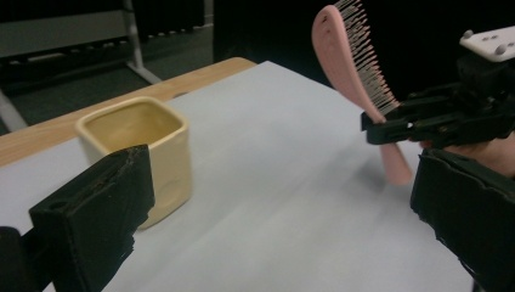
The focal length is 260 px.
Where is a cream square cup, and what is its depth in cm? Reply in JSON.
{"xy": [139, 122], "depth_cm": 29.2}
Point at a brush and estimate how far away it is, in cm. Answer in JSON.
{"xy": [340, 33], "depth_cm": 21.6}
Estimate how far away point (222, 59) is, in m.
1.582
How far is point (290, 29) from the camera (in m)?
1.203
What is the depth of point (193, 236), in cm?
28.6
